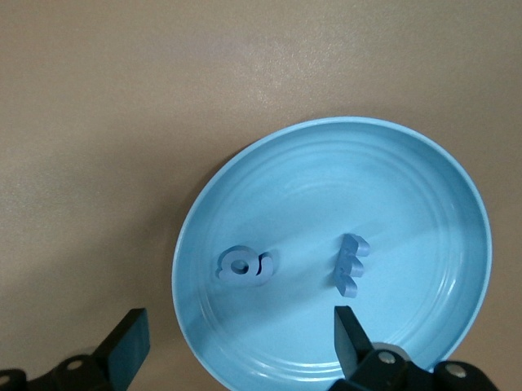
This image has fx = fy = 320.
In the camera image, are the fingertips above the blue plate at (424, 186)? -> nope
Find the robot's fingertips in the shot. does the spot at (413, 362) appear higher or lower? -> lower
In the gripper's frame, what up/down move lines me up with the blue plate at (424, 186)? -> up: 0.062 m
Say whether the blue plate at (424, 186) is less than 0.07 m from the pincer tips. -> nope
